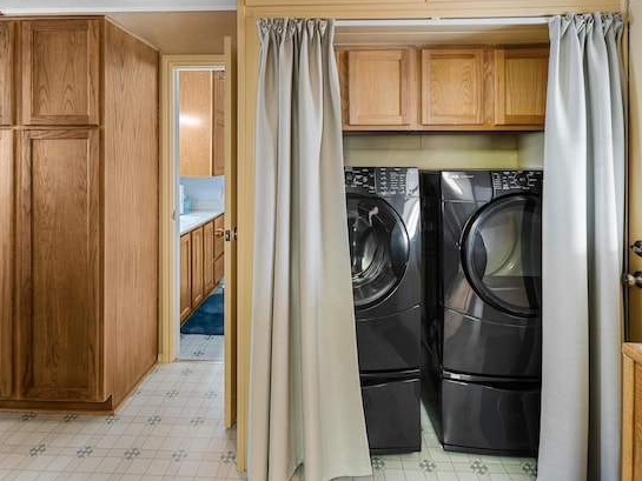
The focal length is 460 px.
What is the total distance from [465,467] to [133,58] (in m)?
2.92

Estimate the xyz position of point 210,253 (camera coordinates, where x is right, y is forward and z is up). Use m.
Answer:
(-1.27, 5.20, -0.15)

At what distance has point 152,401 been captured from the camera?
109 inches

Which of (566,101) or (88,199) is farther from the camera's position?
(88,199)

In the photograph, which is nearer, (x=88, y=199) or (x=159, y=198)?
(x=88, y=199)

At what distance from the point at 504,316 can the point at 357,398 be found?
31.3 inches

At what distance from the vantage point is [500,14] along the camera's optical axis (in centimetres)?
196

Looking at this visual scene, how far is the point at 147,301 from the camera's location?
10.2 ft

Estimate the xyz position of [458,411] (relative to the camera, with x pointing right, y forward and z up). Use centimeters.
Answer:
(67, 222, -83)

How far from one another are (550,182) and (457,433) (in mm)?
1254

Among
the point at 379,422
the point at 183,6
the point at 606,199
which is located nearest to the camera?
the point at 606,199

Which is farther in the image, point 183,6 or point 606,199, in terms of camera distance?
point 183,6

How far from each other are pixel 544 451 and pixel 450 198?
3.79 feet

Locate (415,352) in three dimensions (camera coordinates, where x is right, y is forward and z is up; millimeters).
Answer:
(450, 2188, -534)

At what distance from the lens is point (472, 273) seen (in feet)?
7.05

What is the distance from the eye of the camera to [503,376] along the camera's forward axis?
7.17 ft

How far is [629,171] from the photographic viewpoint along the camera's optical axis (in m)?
1.90

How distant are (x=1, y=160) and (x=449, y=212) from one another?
2362mm

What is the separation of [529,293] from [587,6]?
1.26 meters

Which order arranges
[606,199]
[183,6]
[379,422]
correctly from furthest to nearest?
[183,6] → [379,422] → [606,199]

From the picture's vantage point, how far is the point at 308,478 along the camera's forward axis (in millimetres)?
1890

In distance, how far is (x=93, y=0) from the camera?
3126 millimetres

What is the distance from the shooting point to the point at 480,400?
2199 millimetres
